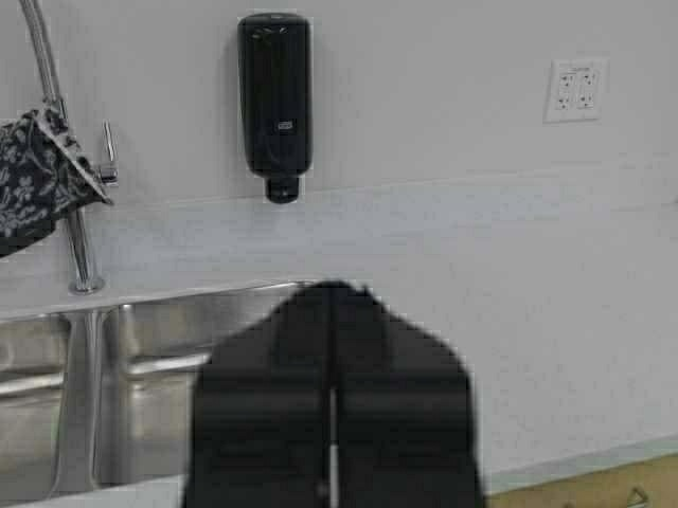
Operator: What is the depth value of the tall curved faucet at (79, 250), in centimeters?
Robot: 102.9 cm
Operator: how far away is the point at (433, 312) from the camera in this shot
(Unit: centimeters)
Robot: 100.8 cm
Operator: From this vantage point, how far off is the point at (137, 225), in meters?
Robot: 1.108 m
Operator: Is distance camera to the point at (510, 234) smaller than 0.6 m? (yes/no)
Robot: no
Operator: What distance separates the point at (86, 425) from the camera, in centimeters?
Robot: 82.1 cm
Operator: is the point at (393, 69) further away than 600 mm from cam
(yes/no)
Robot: yes
